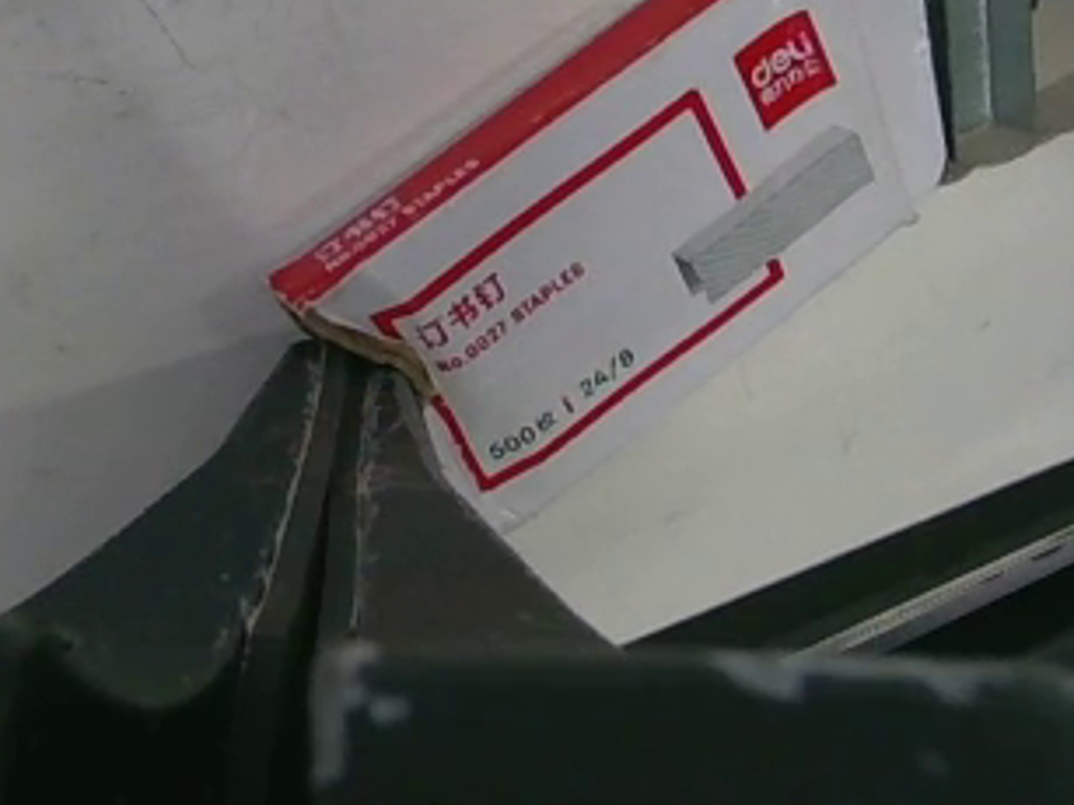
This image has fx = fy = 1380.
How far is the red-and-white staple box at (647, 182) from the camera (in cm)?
16.0
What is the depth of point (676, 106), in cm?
14.6
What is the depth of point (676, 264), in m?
0.150
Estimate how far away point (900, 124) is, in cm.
15.7
